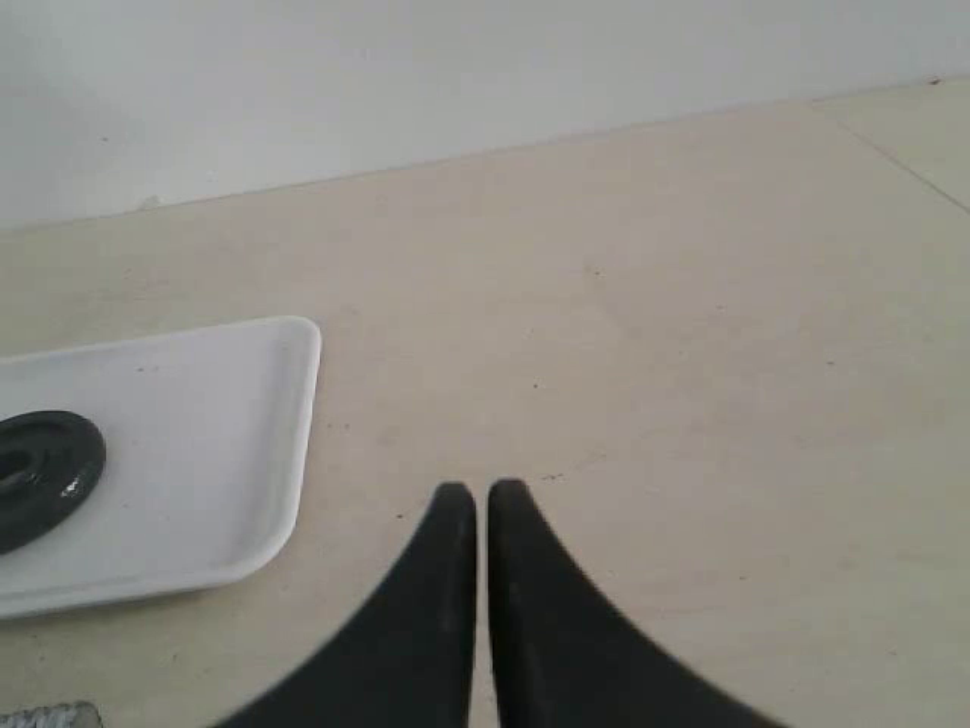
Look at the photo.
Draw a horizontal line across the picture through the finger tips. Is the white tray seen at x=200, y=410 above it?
Yes.
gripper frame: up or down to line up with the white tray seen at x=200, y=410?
Shift down.
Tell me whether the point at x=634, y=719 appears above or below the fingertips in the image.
In the image, the point at x=634, y=719 is below the fingertips.
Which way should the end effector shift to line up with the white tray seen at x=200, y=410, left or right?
Looks like left.
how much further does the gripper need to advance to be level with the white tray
It's 279 mm.
